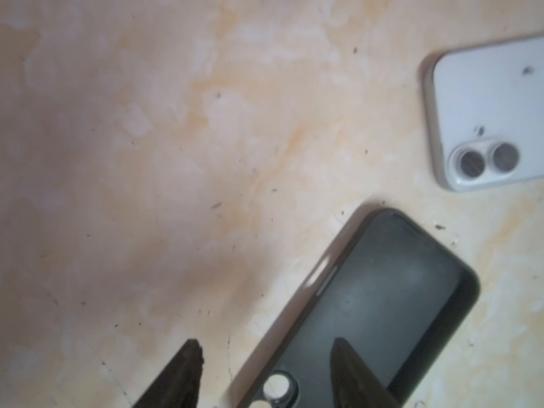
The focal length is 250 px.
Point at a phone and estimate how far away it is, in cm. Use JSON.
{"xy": [518, 97], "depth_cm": 13.2}
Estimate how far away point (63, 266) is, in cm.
14.1
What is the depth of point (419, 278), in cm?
14.3
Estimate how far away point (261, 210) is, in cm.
14.0
